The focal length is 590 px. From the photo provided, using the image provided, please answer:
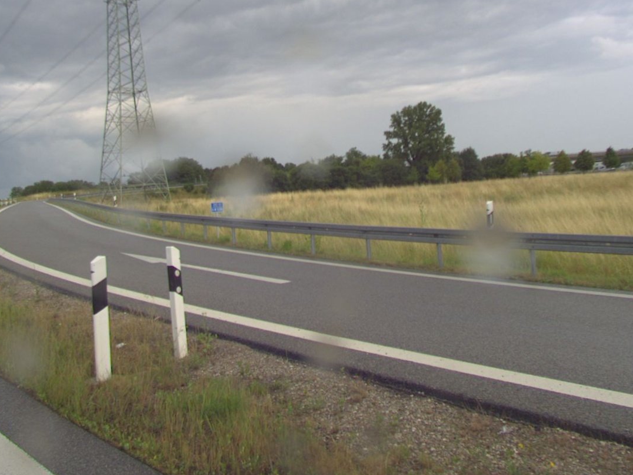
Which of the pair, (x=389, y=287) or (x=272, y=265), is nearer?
(x=389, y=287)

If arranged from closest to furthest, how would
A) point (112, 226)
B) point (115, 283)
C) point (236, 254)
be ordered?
point (115, 283) → point (236, 254) → point (112, 226)

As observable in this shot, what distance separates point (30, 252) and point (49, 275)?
19.3ft

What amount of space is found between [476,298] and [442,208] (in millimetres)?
25723

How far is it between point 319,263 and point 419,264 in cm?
224

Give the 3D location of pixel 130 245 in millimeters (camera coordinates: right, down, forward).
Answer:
(-5886, 253, 18289)

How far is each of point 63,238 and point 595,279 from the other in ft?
60.9

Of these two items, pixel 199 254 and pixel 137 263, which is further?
pixel 199 254

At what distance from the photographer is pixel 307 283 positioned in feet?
33.7

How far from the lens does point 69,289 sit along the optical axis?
9.45m

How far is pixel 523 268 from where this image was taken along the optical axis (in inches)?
546

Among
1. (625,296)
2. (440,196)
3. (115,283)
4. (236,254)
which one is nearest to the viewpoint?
(625,296)

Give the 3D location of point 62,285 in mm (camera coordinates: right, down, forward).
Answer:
(-4370, 795, 9943)

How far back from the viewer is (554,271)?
11173mm

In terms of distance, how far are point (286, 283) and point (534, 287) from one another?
13.3ft

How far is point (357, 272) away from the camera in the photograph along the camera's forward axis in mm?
11785

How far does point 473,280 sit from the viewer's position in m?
10.5

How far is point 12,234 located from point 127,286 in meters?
17.3

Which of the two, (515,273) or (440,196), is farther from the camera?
(440,196)

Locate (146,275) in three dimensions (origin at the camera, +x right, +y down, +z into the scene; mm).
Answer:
(-3343, 721, 11429)

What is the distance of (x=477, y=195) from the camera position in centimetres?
3850

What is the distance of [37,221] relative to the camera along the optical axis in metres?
34.9

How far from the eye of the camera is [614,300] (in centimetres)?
823
